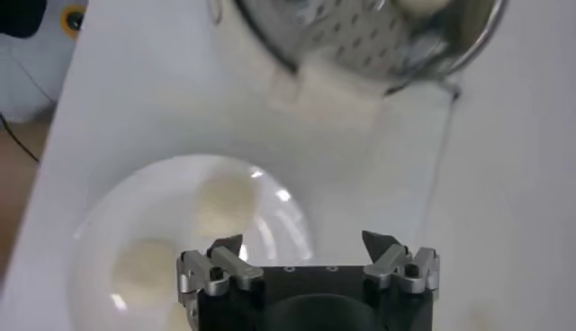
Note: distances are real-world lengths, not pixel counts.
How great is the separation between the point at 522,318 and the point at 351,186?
0.934ft

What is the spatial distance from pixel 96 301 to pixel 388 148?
0.493m

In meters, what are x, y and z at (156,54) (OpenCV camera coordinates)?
(-0.176, -0.153, 0.387)

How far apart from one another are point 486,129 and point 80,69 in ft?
2.000

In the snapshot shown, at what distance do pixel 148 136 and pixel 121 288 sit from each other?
0.661 feet

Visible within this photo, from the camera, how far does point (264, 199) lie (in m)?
0.436

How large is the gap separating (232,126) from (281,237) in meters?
0.180

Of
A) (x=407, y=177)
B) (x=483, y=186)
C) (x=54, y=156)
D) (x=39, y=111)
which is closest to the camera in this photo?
(x=54, y=156)

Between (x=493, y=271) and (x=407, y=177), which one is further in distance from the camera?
(x=407, y=177)

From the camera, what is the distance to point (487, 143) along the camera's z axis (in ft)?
1.612

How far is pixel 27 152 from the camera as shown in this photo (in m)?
0.918

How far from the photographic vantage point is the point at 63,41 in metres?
0.760

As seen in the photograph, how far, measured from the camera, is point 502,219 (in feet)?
1.429

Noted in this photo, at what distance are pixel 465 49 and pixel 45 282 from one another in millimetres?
565

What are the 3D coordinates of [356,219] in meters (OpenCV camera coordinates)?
(0.115, 0.084, 0.511)

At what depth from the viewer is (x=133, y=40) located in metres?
0.377

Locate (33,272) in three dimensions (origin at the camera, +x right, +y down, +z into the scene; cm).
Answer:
(-30.7, 12.2, 35.1)

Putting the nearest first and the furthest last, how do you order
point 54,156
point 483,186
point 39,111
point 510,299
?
point 54,156, point 510,299, point 483,186, point 39,111

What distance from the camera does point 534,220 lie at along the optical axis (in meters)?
0.401

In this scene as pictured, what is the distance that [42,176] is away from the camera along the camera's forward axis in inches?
13.77

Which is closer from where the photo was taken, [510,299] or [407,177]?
[510,299]

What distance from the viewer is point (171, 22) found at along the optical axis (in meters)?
0.392

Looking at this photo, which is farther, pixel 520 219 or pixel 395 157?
pixel 395 157
